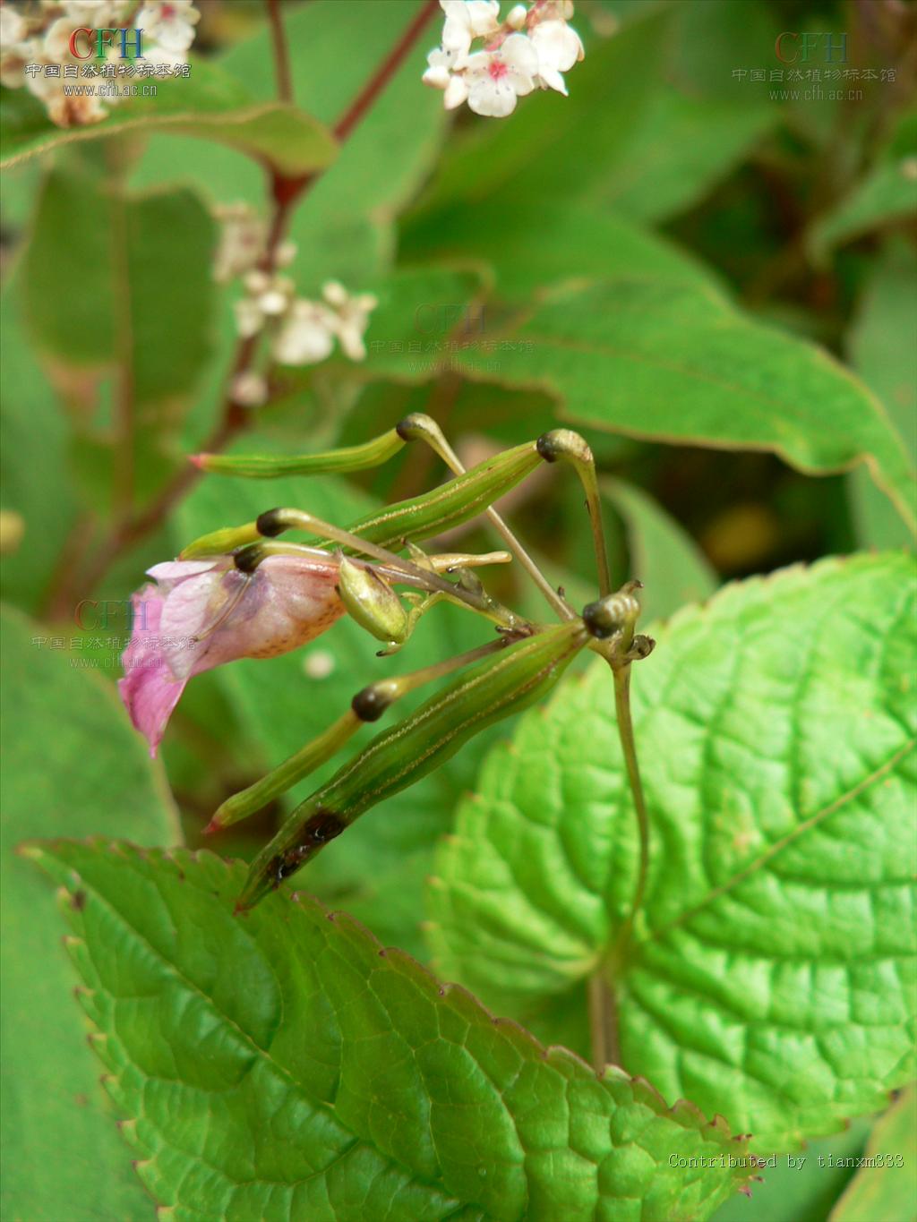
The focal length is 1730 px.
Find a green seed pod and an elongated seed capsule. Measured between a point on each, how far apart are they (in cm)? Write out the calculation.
Green seed pod: at (417, 749), depth ≈ 11.1 cm
Elongated seed capsule: at (401, 512), depth ≈ 11.7 cm
Difference in the image plane ≈ 1.6 cm
Depth difference = 11.7 − 11.1 = 0.6 cm
Total distance = √(difference in the image plane² + depth difference²) = √(1.6² + 0.6²) = 1.7 cm
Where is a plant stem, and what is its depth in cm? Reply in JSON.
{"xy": [626, 929], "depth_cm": 13.9}
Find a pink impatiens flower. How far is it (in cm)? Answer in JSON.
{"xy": [218, 625], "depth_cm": 11.3}
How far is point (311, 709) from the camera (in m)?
0.165
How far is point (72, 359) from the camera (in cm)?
20.4
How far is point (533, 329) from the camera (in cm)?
18.2
